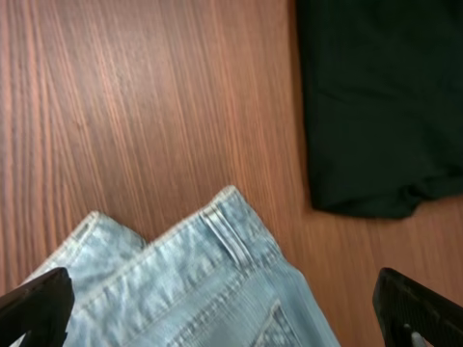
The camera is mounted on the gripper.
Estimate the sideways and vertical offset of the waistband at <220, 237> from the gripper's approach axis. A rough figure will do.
3mm to the left / 60mm down
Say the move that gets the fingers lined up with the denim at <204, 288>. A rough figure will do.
14mm to the left / 89mm down
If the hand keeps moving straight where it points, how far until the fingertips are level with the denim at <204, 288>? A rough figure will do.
approx. 83mm
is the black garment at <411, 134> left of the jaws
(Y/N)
N
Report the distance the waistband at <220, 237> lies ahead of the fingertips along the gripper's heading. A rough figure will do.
approx. 102mm
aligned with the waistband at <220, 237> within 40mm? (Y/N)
N
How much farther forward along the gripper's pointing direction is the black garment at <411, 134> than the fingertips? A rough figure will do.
approx. 202mm
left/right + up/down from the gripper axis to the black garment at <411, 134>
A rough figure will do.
170mm to the right / 20mm down
